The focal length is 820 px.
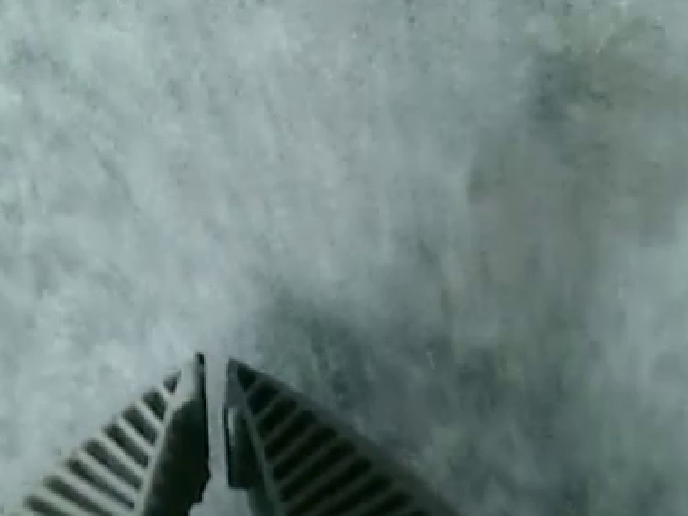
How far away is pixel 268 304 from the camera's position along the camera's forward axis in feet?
0.514

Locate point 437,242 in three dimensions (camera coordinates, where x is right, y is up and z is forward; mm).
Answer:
(18, 3, 160)

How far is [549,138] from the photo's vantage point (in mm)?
163

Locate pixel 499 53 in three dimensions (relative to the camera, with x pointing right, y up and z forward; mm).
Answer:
(30, 40, 165)

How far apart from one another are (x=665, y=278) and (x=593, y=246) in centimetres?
1.4

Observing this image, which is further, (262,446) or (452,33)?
(452,33)

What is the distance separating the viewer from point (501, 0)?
0.166m

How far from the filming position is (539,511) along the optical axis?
15.4cm

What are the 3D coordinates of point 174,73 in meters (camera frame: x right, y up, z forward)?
(-0.034, 0.037, 0.162)

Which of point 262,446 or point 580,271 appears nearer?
point 262,446

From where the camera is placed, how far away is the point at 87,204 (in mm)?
158

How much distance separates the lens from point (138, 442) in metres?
0.106

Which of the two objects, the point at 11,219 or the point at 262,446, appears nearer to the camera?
the point at 262,446

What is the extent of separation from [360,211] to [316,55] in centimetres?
3.3

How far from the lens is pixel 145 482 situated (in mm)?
99

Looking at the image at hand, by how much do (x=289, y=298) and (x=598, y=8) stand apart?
0.273ft

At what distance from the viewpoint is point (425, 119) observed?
6.40 inches

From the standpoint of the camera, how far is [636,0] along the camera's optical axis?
168mm

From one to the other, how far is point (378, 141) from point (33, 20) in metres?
0.073

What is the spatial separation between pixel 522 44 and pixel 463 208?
3.5 centimetres
